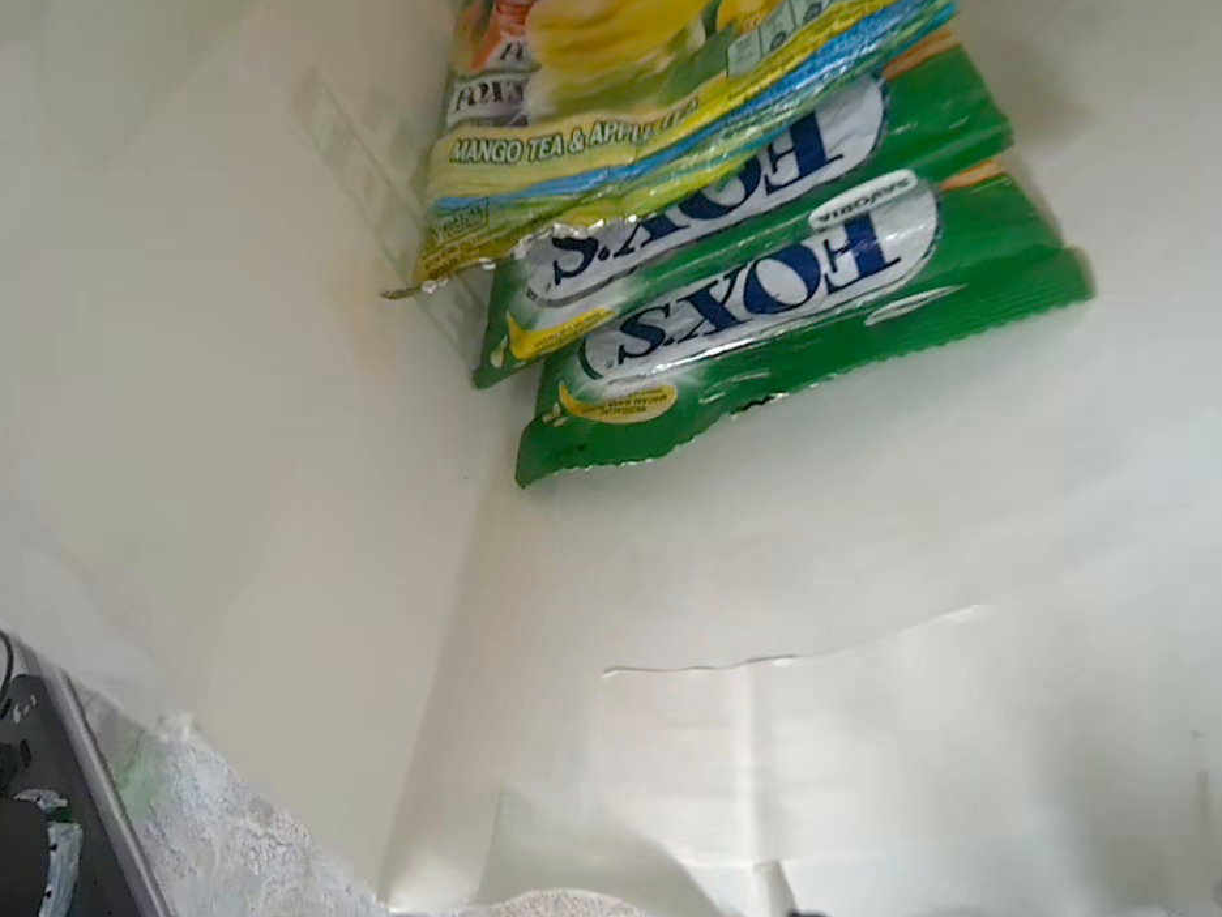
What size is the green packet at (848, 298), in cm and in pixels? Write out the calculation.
True size ≈ 13.0 cm
Opposite edges: (536, 413), (1048, 225)
Size in pixels = √((1048 - 536)² + (413 - 225)²) = 545 px
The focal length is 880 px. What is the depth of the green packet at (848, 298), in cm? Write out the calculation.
Distance from the camera = focal length × true size / size in pixels = 880 × 13.0 / 545 = 21.0 cm
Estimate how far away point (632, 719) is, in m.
0.185
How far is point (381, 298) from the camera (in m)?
0.211
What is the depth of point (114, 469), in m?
0.130
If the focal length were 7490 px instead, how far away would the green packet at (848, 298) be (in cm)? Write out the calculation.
Distance from the camera = focal length × true size / size in pixels = 7490 × 13.0 / 545 = 178.7 cm
